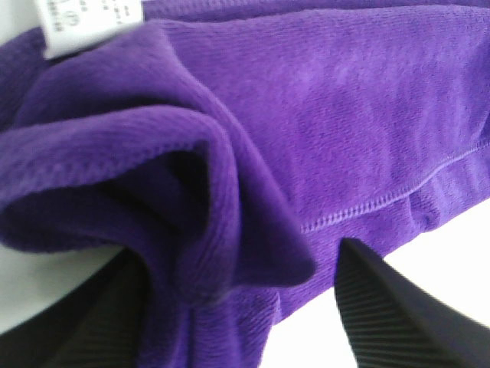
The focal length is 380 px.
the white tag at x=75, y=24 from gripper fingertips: 8 centimeters
